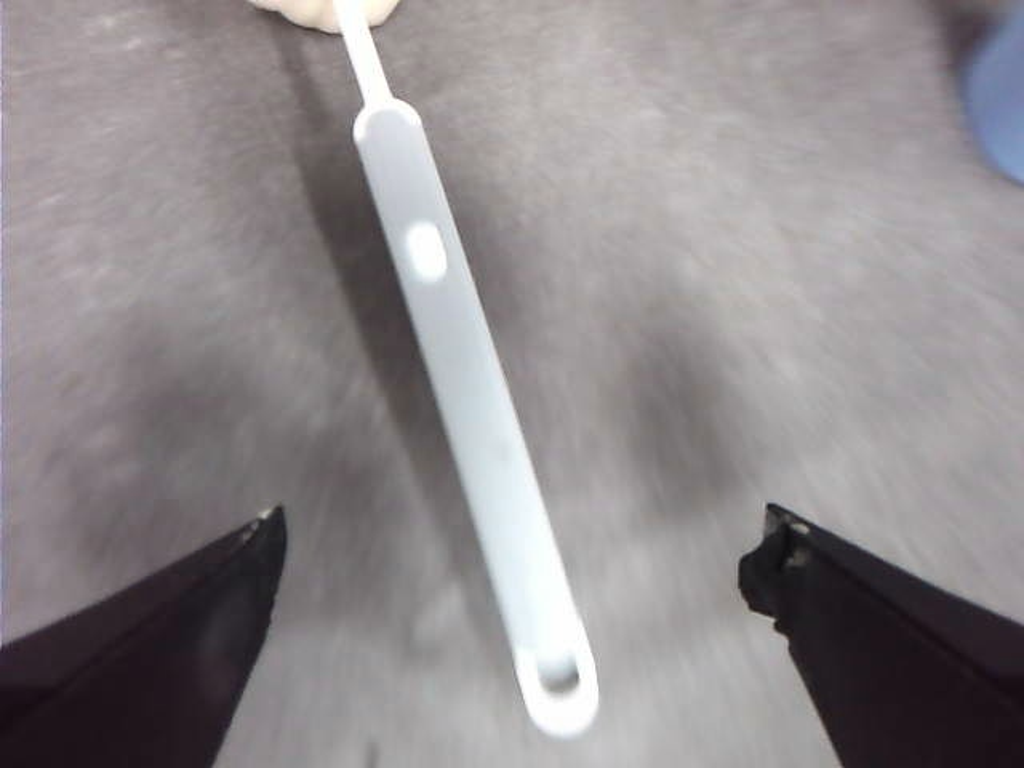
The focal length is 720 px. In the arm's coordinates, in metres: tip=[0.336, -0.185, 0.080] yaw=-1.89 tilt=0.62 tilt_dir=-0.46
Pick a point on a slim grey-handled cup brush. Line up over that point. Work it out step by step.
Slim grey-handled cup brush: at (463, 375)
Spot straight below the gripper: (503, 545)
Error right in the image ~ -0.010 m
Error up in the image ~ 0.044 m
Image right, in the arm's axes = (cos(yaw), sin(yaw)) = (cos(-1.89), sin(-1.89)) = (-0.314, -0.949)
Image up, in the arm's axes = (-sin(yaw), cos(yaw)) = (0.949, -0.314)
Move = error right * image right + error up * image up = -0.010 * (-0.314, -0.949) + 0.044 * (0.949, -0.314) = (0.045, -0.004) m
Target = tip + move = (0.336, -0.185) + (0.045, -0.004) = (0.381, -0.189) m
Distance to move = sqrt(0.045**2 + (-0.004)**2) = 0.045 m
Already lined up (within 0.02 m)? 0.045 >= 0.02, so no
